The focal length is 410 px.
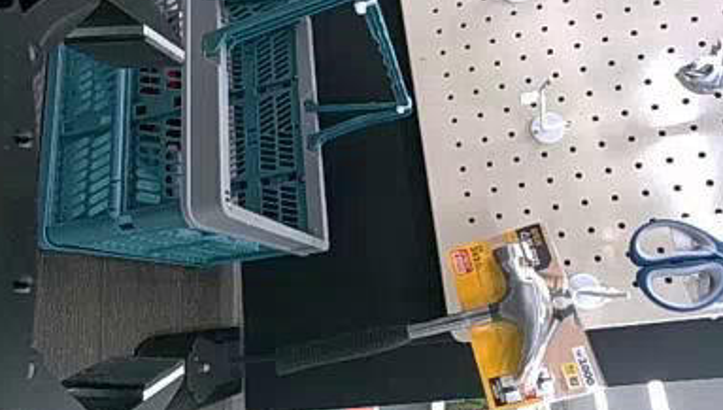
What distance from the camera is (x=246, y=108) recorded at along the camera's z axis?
1.672 ft

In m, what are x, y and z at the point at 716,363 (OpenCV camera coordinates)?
(0.357, 0.160, 0.391)

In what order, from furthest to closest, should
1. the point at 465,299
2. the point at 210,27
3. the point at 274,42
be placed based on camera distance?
the point at 274,42, the point at 465,299, the point at 210,27

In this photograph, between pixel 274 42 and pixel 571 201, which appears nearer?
pixel 571 201

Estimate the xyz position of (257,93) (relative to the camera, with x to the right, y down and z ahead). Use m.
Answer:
(-0.127, -0.137, 0.510)

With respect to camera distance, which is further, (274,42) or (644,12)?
(274,42)

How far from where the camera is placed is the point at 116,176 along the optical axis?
296 millimetres

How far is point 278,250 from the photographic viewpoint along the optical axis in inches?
16.91

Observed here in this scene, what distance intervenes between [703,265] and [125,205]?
0.422m

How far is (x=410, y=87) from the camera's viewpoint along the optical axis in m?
0.509

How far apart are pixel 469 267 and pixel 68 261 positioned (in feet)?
1.120

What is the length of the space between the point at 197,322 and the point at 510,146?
0.409 metres

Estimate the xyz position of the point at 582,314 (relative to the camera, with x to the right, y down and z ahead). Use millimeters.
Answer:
(222, 110, 399)

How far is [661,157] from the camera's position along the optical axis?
1.315ft

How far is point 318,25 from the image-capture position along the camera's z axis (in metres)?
0.584

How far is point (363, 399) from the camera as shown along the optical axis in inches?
18.93

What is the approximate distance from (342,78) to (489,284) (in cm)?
33.8

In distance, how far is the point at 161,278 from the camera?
43.9 centimetres

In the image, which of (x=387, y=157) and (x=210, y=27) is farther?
(x=387, y=157)

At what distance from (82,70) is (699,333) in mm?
626

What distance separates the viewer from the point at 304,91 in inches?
19.31

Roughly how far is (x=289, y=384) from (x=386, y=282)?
17.8 cm

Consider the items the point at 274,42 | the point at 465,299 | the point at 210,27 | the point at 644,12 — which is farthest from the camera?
the point at 274,42
